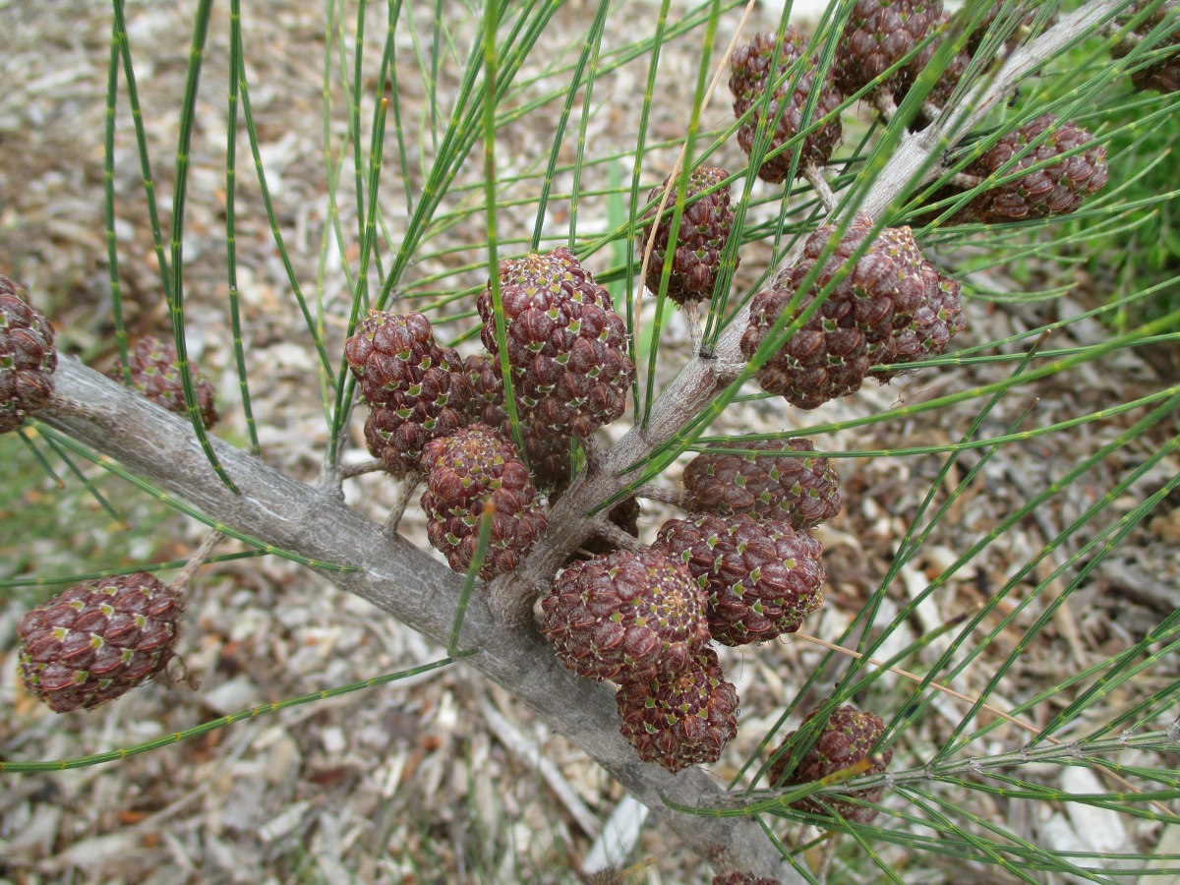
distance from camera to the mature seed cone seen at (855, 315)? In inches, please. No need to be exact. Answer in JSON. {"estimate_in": 5}
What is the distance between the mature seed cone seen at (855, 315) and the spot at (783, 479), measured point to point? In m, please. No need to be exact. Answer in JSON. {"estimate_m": 0.04}
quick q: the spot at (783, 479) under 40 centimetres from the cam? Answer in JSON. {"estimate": true}
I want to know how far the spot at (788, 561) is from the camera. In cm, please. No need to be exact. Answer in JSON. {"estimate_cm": 14}
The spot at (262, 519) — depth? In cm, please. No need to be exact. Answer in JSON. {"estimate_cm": 16}
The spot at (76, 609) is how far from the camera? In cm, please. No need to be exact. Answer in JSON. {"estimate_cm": 14}
